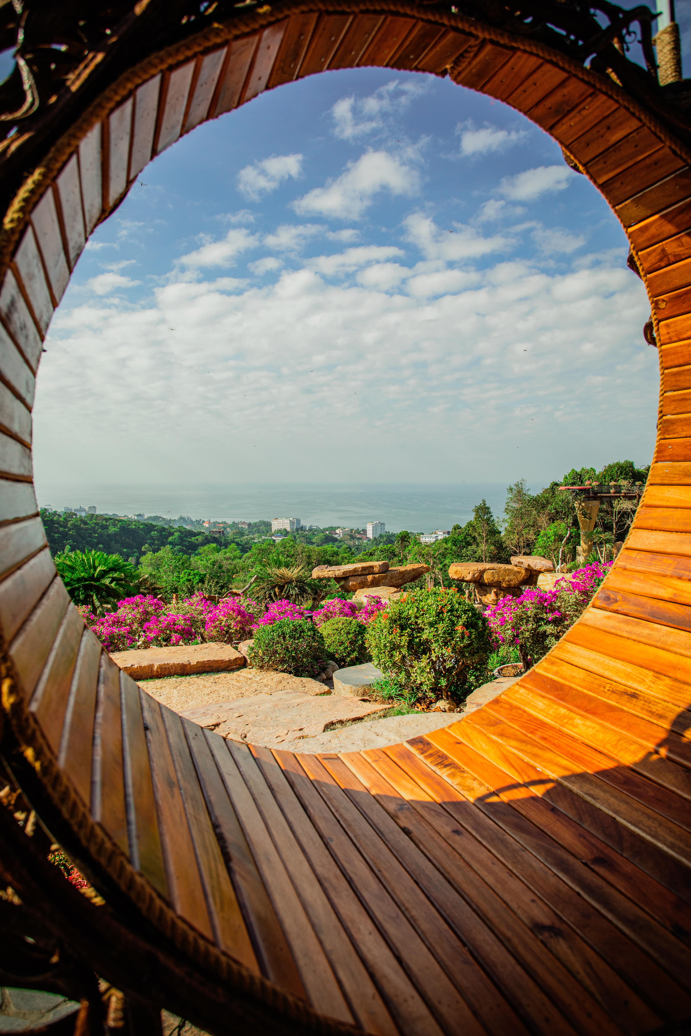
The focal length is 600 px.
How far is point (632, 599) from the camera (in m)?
2.283
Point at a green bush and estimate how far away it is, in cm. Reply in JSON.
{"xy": [430, 642], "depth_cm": 412.6}
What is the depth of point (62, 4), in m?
1.246
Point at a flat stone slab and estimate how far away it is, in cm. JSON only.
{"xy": [282, 716], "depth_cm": 341.8}
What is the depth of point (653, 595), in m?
2.240
